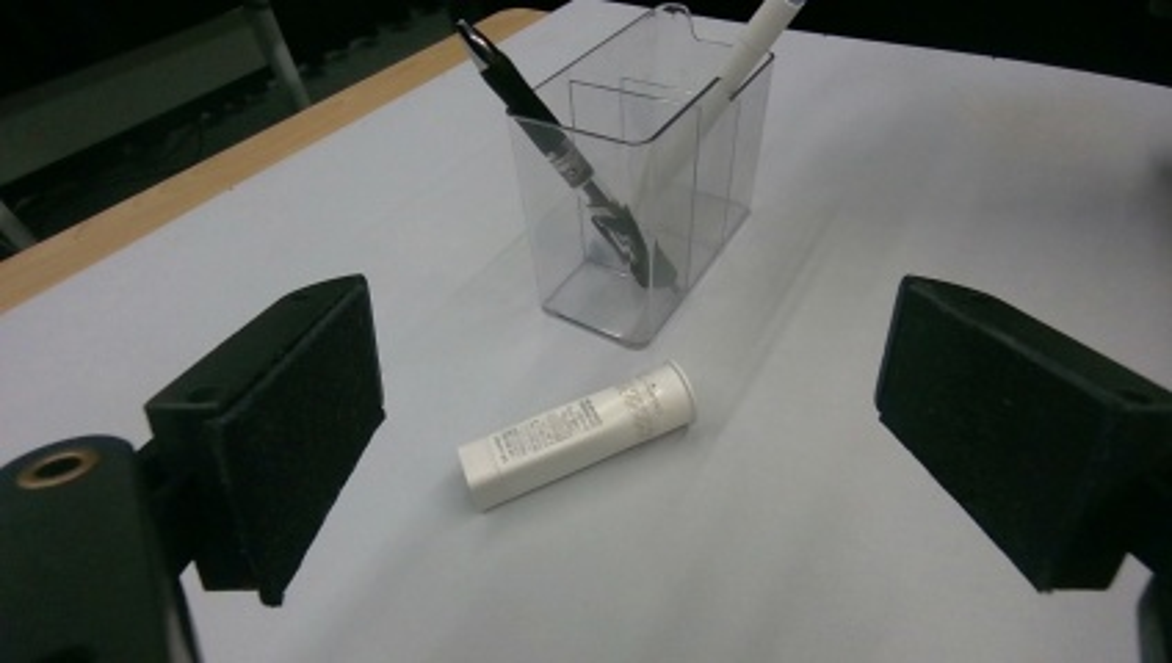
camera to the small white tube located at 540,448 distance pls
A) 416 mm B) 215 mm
B)
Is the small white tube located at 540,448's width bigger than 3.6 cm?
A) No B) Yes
A)
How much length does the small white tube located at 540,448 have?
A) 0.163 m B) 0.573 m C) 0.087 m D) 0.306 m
C)
